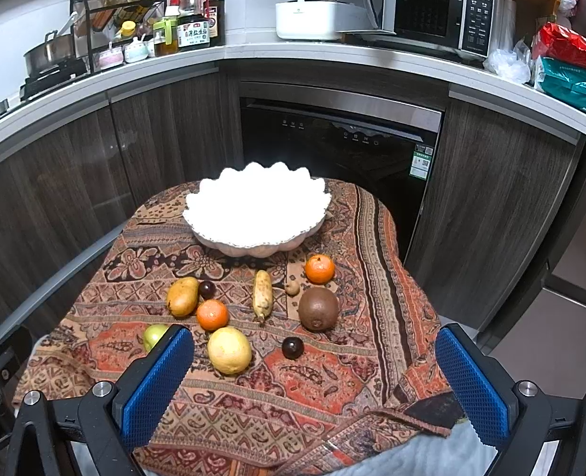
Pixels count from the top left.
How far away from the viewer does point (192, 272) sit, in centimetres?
approximately 48.8 centimetres
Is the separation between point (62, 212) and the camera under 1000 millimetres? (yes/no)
yes
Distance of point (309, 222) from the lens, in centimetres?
approximately 55.7 centimetres
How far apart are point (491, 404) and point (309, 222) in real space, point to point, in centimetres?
approximately 50.5 centimetres
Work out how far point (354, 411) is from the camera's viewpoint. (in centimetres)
approximately 30.1 centimetres
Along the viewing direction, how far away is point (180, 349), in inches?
approximately 3.9 inches
